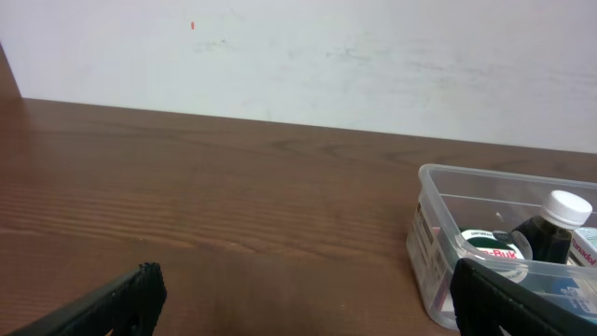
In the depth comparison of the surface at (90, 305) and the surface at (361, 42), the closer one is the surface at (90, 305).
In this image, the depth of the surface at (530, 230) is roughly 270 mm.
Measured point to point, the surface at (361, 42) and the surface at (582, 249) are 421 mm apart.
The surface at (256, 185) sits 425 mm from the camera.
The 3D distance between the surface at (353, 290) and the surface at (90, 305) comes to 260 mm.
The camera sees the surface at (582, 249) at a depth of 299 mm.
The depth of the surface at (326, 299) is 281 mm.
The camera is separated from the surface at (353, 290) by 291 mm.
